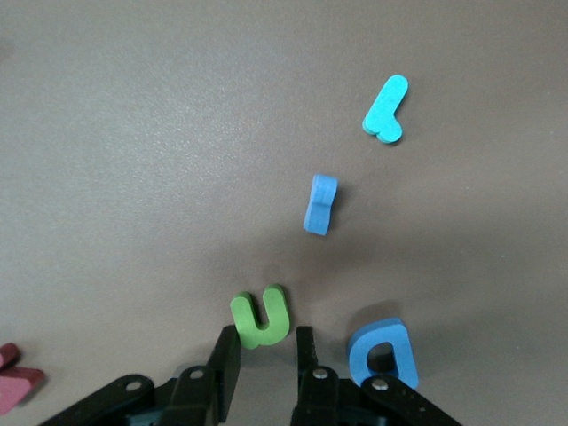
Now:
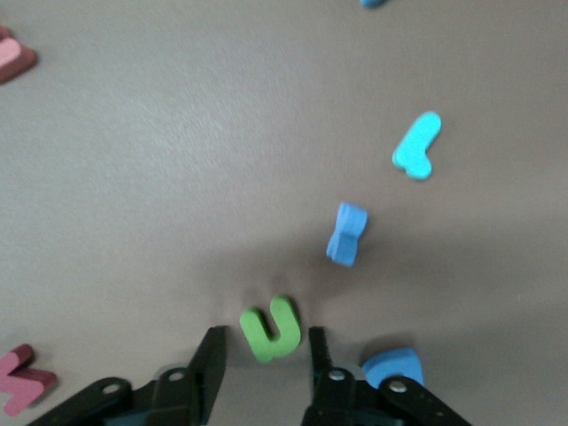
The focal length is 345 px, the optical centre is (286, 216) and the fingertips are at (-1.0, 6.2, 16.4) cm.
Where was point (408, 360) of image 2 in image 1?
[395, 329]
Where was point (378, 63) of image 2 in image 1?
[341, 30]
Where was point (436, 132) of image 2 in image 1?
[404, 95]
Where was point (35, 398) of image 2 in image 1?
[23, 395]
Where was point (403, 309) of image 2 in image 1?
[386, 278]
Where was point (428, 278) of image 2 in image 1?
[408, 244]
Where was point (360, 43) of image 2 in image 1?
[321, 12]
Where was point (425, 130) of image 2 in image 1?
[393, 94]
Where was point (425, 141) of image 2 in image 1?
[394, 104]
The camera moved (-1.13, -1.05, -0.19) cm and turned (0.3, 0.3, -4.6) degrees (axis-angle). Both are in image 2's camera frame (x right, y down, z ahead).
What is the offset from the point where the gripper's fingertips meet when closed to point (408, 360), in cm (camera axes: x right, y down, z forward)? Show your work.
Same point in image 1: (395, 329)
Lens distortion: small
Without the rotation = (395, 329) rotated by (-0.3, -0.3, 4.6) degrees = (384, 339)
Parallax in x = 384 - 408 = -24 px
Pixels from centre = 384 - 286 = 98 px
Depth = (focal length · move right - pixels from centre · move ahead) / parallax = (345 · (-1.13) - 98 · (-0.19)) / (-24) = (-389.85 - (-18.62)) / (-24) = -371.23 / (-24) = 15.5 cm
Right of the camera = (x - centre x) · depth / focal length = (408 - 286) · 15.5 / 345 = 5.5 cm
Down from the camera = (y - centre y) · depth / focal length = (360 - 216) · 15.5 / 345 = 6.5 cm
From the fingertips = (right, down, depth) - fingertips = (5.5, 6.5, 15.5) - (-1.0, 6.2, 16.4) = (6.5, 0.3, -0.9) cm
Between the fingers? no
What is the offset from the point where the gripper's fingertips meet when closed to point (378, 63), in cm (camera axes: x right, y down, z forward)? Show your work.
Same point in image 1: (341, 30)
Lens distortion: small
Without the rotation = (341, 30) rotated by (-0.3, -0.3, 4.6) degrees = (354, 37)
Parallax in y = 37 - 63 = -26 px
Pixels from centre = 37 - 216 = -179 px
Depth = (focal length · move down - pixels from centre · move ahead) / parallax = (345 · (-1.05) - (-179) · (-0.19)) / (-26) = (-362.25 - 34.01) / (-26) = -396.26 / (-26) = 15.2 cm
Right of the camera = (x - centre x) · depth / focal length = (378 - 286) · 15.2 / 345 = 4.1 cm
Down from the camera = (y - centre y) · depth / focal length = (63 - 216) · 15.2 / 345 = -6.7 cm
From the fingertips = (right, down, depth) - fingertips = (4.1, -6.7, 15.2) - (-1.0, 6.2, 16.4) = (5.1, -12.9, -1.2) cm
Between the fingers? no
